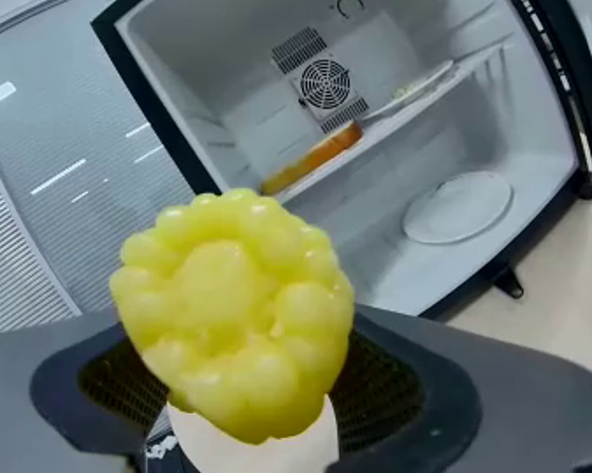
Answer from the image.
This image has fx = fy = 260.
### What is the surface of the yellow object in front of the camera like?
Bumpy, with rounded knobs

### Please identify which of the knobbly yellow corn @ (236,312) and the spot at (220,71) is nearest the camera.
The knobbly yellow corn @ (236,312)

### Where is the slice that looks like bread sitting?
On the shelf inside the open white compartment

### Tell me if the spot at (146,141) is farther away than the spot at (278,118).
Yes

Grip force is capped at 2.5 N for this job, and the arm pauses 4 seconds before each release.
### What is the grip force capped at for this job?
The grip force is capped at 2.5 N.

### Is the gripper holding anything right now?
Yes, it is holding a knobbly yellow object that looks like a piece of corn.

